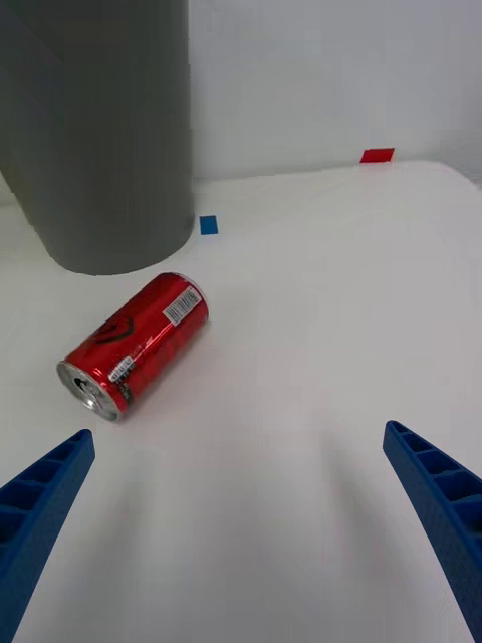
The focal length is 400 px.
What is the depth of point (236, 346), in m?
0.306
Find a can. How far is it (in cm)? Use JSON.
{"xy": [136, 345], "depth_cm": 24.8}
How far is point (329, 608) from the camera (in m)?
0.188
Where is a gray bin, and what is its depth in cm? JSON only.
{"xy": [101, 142], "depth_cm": 27.8}
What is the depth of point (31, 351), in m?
0.309
